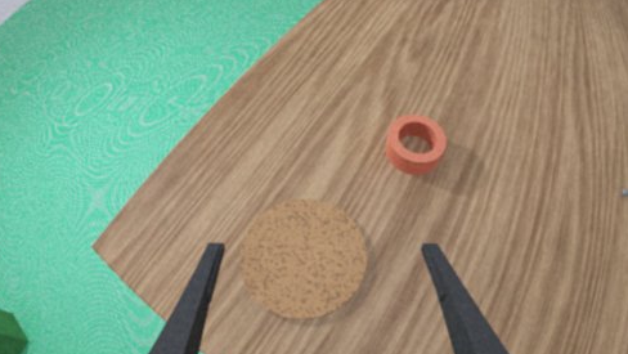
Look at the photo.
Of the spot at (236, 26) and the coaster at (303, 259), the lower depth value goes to the coaster at (303, 259).
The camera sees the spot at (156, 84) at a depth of 5 ft.
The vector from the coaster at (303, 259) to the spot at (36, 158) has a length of 6 ft.
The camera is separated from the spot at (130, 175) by 4 ft.
